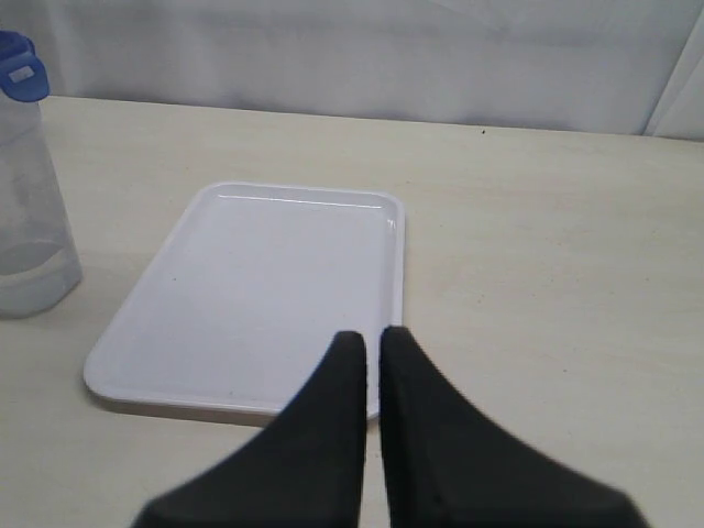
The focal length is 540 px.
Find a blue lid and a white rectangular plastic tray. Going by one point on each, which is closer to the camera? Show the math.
Blue lid: at (23, 72), depth ≈ 31.1 cm
White rectangular plastic tray: at (265, 270), depth ≈ 44.2 cm
Comparison: 31.1 < 44.2
Closer to the camera: blue lid
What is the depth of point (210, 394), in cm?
33.9
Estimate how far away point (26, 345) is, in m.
0.367
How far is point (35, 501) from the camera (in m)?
0.282
